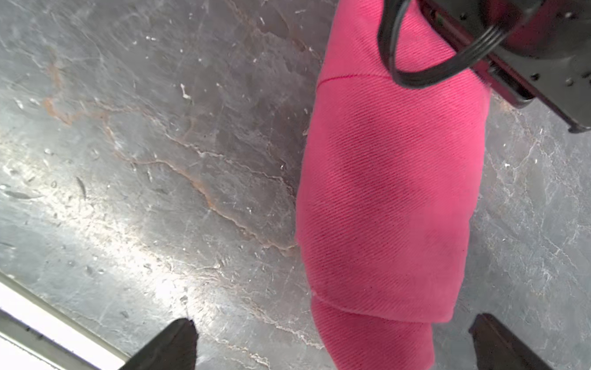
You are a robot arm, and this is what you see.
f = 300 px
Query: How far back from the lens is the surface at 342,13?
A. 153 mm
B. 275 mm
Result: A
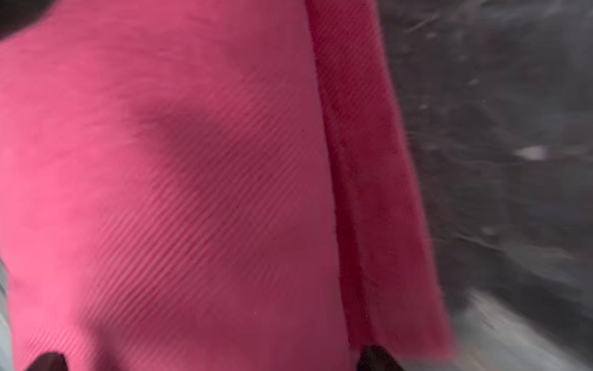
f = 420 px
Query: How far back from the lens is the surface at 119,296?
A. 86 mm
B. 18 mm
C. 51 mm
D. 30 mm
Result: A
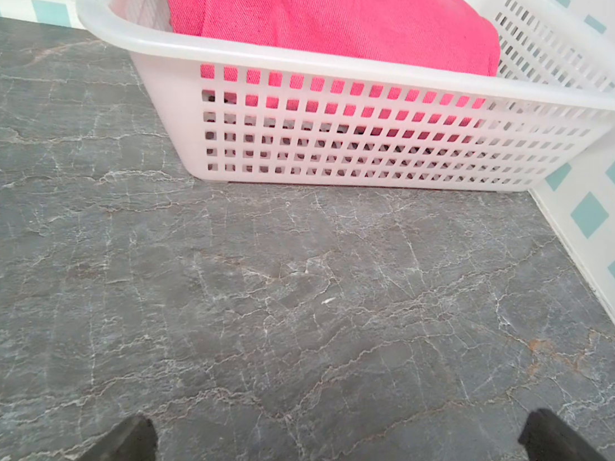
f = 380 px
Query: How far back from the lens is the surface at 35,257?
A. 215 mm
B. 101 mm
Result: A
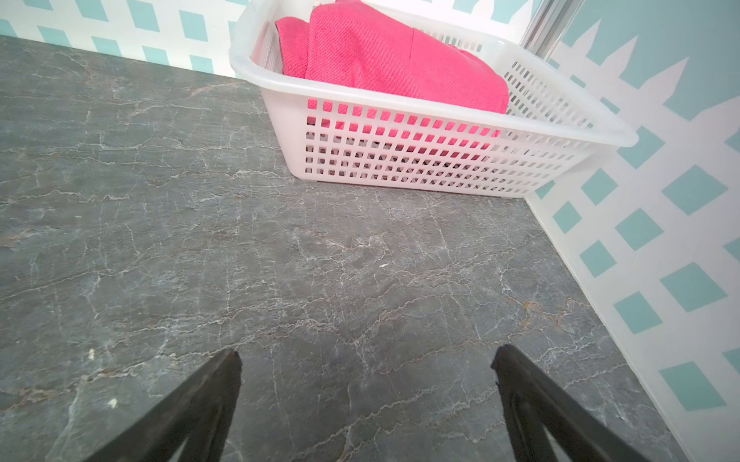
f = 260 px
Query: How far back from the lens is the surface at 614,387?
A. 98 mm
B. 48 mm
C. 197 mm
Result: C
